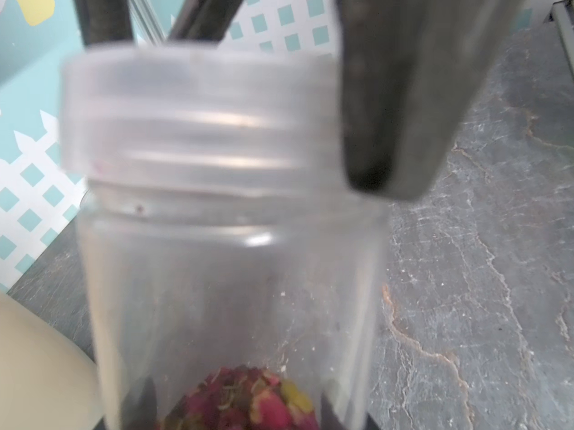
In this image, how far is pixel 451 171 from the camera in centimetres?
35.5

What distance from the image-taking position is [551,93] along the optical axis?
15.49 inches

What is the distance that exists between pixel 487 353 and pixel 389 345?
0.062 m

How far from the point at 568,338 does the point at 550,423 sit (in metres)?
0.056

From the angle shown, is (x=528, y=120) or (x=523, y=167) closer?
(x=523, y=167)

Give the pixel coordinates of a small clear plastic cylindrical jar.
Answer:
(231, 293)

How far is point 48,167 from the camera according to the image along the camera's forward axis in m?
0.524

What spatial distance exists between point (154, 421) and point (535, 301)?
0.910 ft

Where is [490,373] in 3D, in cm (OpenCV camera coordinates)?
(13.3, 10.0, 22.5)

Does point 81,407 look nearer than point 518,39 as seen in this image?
Yes

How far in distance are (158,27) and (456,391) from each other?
83.9 cm

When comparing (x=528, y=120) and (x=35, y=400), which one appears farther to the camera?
(x=528, y=120)

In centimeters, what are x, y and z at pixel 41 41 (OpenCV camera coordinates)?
(-45.5, -30.1, 50.7)

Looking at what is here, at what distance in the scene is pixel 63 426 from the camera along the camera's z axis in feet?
0.635

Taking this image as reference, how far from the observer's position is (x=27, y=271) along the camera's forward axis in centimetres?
44.3

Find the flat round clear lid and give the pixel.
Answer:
(198, 118)

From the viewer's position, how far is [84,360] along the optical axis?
0.229 m

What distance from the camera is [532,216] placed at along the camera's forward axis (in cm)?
29.7

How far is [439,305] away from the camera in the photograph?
10.36 inches
